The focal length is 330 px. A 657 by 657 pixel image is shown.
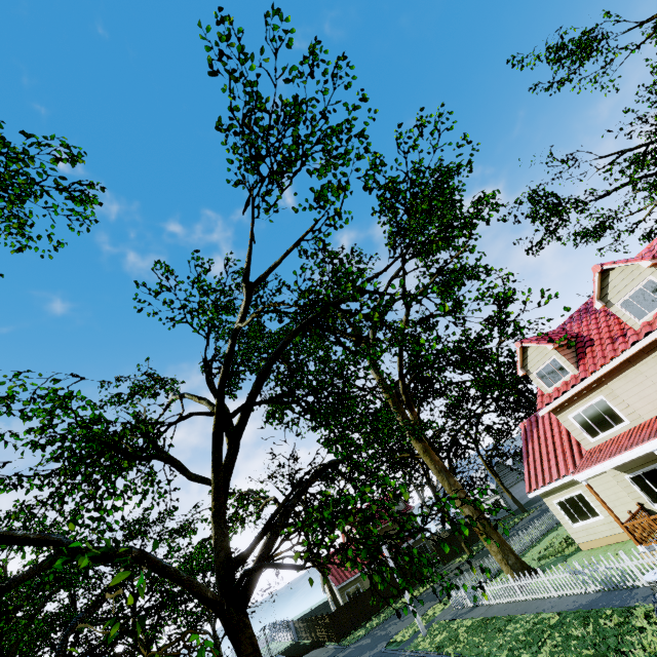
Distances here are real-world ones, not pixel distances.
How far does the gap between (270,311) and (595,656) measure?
1365 centimetres

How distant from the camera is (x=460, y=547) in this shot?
126 ft

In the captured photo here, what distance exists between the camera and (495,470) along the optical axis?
139ft

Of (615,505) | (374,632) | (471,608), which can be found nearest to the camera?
(615,505)

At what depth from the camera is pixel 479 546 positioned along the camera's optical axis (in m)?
35.9

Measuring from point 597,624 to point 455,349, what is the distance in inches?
663

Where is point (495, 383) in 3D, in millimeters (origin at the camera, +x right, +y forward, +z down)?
(13100, 25797, 4313)

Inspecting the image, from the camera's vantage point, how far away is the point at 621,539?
51.3 ft

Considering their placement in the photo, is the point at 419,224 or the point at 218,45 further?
the point at 419,224

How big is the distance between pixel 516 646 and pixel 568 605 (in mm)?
2689

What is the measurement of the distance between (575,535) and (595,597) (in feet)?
19.3

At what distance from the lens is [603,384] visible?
47.2 feet

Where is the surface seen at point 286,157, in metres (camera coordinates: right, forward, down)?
(-0.74, 5.82, -3.03)

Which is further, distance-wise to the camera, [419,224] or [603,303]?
[603,303]

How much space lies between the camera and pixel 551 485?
57.9 feet

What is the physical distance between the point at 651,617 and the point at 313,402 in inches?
470

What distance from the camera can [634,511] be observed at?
45.0 feet

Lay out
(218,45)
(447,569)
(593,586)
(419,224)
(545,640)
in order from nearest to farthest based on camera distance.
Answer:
(218,45)
(419,224)
(545,640)
(593,586)
(447,569)

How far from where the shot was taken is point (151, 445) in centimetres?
732

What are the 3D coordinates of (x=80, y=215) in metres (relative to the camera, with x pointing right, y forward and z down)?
(-11.41, 15.12, -5.22)

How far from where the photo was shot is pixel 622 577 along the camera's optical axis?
1195 cm

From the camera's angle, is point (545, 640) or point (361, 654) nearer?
point (545, 640)

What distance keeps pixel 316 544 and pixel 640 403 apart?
15327 mm
